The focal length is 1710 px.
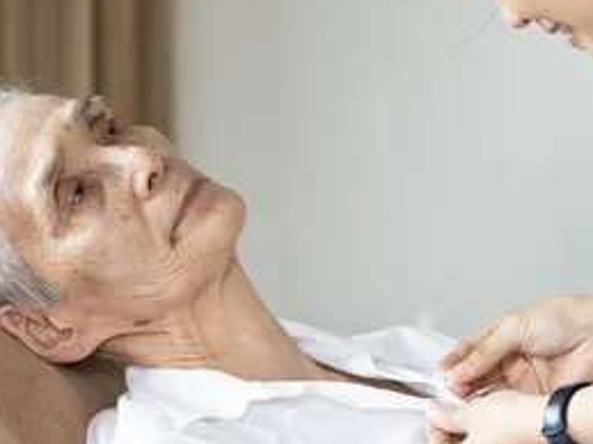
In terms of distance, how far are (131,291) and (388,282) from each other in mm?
1561

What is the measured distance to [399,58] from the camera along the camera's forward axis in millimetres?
3309

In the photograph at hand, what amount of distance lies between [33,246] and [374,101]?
5.15ft

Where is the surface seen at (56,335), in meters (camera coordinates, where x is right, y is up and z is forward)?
(-0.26, -0.12, 1.88)

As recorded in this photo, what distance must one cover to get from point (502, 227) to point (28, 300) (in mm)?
1588

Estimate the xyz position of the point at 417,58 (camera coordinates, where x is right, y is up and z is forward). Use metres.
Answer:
(0.23, 0.32, 3.30)

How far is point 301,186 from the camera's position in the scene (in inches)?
133

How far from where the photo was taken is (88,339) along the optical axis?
1.89 m

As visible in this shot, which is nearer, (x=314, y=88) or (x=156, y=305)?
(x=156, y=305)

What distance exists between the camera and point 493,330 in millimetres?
1850

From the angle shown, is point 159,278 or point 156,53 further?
point 156,53

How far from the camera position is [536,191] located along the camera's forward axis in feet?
10.6

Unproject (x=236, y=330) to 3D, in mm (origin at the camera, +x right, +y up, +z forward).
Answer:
(-66, -120, 1908)

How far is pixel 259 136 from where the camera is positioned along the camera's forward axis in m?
3.41

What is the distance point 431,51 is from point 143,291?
155 cm

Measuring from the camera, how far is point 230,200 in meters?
1.88

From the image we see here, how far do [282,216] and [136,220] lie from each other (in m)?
1.57

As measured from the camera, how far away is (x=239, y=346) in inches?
75.0

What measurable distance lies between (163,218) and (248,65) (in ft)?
5.21

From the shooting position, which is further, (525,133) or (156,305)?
(525,133)

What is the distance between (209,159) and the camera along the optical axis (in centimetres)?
344
